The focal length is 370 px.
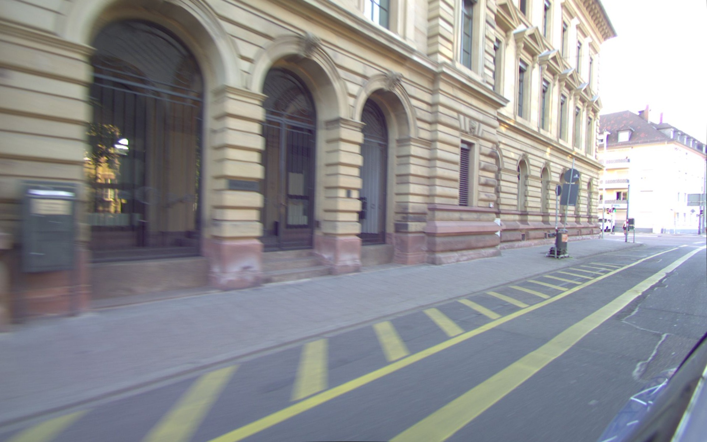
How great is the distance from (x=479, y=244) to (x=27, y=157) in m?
11.9

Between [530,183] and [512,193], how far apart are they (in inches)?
102

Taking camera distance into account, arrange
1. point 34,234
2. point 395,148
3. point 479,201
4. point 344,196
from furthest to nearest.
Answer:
point 479,201 > point 395,148 > point 344,196 > point 34,234

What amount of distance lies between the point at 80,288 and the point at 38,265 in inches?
29.1

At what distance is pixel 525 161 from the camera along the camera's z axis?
61.8 ft

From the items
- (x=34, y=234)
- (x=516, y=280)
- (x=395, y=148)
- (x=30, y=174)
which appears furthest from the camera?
(x=395, y=148)

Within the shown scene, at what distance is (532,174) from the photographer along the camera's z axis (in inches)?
749

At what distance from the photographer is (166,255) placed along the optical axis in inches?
264

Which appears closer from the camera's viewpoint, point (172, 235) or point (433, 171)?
point (172, 235)

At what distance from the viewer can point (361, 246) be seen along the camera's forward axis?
30.8ft

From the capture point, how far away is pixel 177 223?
9340 mm

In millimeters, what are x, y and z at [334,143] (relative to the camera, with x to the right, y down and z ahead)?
(-329, -1672, 8718)

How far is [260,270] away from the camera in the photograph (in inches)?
279

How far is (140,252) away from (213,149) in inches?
96.1

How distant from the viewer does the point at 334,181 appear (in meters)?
8.68

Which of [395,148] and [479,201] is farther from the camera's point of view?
[479,201]

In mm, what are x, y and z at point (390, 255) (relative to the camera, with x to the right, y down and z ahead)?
(1217, 1075, 10652)

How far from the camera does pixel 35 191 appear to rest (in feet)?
14.5

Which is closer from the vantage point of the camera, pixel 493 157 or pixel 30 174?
pixel 30 174

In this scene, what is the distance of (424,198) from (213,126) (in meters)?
6.48

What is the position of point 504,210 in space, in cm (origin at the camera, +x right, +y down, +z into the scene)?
(699, -29, 1641)

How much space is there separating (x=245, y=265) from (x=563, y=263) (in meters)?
11.2

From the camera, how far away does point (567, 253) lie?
14824 mm
